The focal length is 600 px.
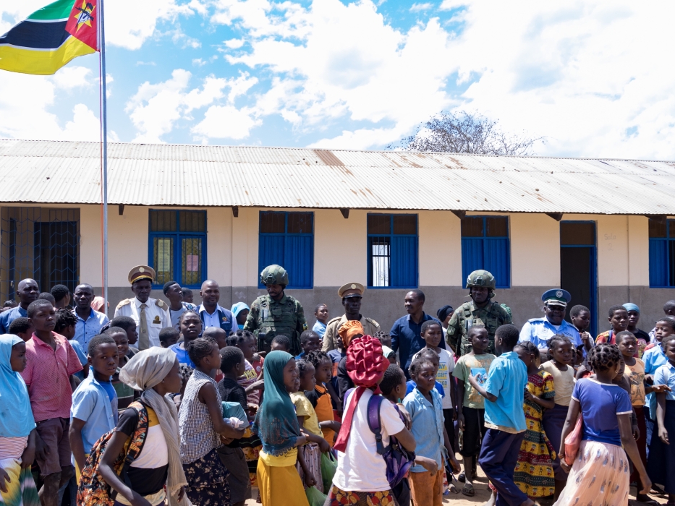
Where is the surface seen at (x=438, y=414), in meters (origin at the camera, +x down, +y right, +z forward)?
(1.13, 0.70, 4.23)

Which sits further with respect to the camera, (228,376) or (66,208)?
(66,208)

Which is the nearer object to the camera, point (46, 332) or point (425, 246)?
point (46, 332)

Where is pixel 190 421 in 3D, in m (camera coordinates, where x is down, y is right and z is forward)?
(0.95, -0.82, 3.32)

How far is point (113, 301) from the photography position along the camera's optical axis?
32.6 ft

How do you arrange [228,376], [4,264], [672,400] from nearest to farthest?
[228,376], [672,400], [4,264]

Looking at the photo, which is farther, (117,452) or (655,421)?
(655,421)

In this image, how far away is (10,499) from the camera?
129 inches

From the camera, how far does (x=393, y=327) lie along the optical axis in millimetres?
5806

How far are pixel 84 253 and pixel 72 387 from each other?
6471mm

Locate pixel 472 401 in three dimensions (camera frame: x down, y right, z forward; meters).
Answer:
(1.30, 1.18, 5.32)

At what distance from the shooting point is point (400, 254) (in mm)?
11445

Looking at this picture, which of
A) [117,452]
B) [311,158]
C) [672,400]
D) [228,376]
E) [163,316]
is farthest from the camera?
[311,158]

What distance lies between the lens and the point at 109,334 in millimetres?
3845

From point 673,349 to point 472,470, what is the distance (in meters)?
1.95

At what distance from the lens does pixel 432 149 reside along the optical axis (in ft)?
86.1

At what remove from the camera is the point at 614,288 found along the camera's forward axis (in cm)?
1214

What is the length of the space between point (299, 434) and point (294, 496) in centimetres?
36

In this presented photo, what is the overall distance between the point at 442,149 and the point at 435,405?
22862mm

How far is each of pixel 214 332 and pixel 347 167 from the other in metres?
8.76

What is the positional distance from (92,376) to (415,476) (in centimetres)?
208

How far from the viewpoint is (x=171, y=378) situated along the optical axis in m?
2.92

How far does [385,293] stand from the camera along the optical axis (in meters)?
11.1
